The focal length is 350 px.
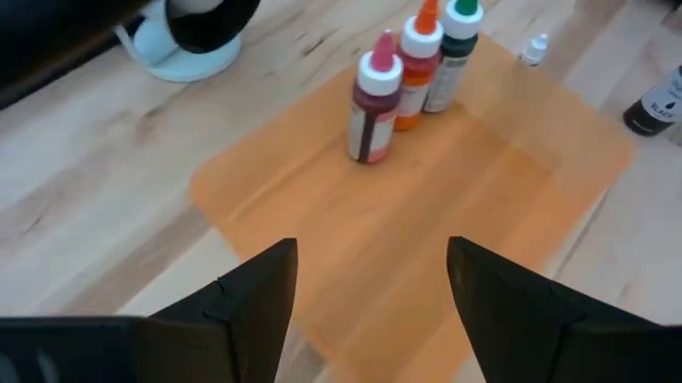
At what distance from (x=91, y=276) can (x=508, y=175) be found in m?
0.354

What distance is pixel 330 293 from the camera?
26.1cm

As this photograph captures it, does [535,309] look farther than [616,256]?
No

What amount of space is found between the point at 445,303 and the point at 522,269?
0.195 metres

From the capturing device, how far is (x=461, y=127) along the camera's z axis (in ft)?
1.082

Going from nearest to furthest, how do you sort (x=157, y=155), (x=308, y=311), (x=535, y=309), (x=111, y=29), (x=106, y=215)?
1. (x=535, y=309)
2. (x=111, y=29)
3. (x=308, y=311)
4. (x=106, y=215)
5. (x=157, y=155)

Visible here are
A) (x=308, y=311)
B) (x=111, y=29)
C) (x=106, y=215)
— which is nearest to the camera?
(x=111, y=29)

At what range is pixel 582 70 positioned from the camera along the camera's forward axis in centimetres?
37.2

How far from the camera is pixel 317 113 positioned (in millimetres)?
287

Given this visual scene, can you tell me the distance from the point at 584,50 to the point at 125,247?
0.502m

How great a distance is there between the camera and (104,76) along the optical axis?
1.114ft

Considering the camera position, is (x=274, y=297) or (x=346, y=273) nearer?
(x=274, y=297)

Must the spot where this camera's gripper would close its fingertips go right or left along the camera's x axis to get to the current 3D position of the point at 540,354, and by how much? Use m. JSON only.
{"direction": "right", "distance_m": 0.026}

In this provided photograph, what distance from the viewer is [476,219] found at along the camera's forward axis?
29.0 centimetres

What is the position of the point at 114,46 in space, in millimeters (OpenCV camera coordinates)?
(-238, -155, 356)

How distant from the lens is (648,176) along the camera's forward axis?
1.043ft

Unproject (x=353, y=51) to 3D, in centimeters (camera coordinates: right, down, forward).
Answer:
(1.1, -15.3, 36.8)

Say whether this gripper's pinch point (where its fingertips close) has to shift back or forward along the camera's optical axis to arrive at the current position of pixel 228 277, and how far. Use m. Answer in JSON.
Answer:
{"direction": "back", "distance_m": 0.032}

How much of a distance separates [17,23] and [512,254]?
317mm

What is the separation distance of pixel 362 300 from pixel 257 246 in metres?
0.093

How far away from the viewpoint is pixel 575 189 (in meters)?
0.298

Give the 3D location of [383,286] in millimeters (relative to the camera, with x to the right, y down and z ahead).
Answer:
(30, 70, 264)

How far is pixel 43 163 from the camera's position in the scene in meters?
0.297

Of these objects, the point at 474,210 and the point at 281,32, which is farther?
the point at 281,32

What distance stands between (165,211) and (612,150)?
0.353m

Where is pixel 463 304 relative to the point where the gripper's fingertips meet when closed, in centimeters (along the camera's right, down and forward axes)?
(2.2, 1.1, -1.6)

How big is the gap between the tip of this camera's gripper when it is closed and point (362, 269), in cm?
16.4
